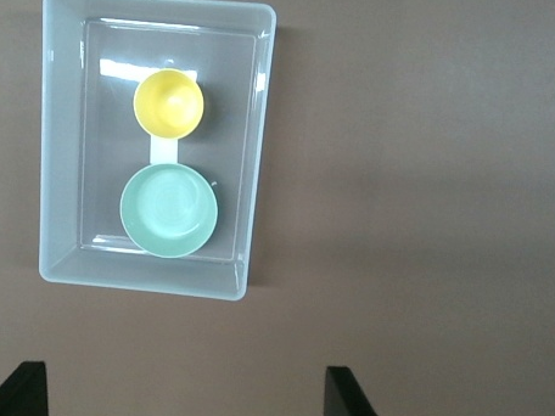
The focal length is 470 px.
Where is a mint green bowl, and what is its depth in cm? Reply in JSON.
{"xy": [168, 200], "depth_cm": 62.4}
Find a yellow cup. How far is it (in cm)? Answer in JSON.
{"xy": [168, 99], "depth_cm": 55.7}
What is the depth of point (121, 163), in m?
0.620
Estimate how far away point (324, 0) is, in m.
0.566
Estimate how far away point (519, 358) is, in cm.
65.2
